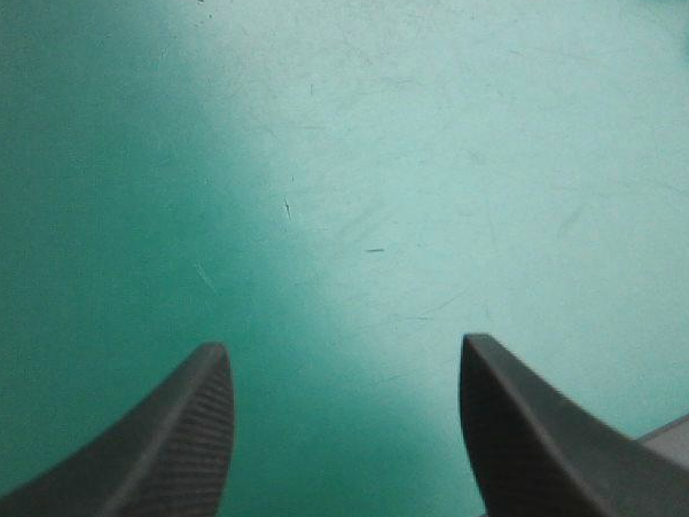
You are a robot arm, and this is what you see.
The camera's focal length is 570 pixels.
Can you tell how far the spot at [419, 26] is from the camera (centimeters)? That's 31.0 cm.
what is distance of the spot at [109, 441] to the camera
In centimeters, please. It's 8.2 cm away.
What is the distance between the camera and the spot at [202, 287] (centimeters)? 28.1 cm, roughly.
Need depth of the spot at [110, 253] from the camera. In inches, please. Maybe 11.3 in.
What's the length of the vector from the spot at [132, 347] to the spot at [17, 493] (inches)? Roughly 8.5 in in a straight line.
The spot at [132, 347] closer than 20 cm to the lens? Nope.
